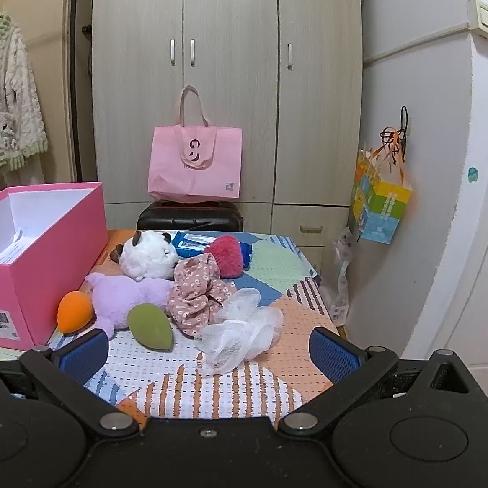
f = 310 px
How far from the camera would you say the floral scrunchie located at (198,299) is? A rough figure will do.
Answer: 34 cm
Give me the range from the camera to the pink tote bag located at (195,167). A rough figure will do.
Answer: 104 cm
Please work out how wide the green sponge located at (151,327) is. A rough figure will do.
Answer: 4 cm
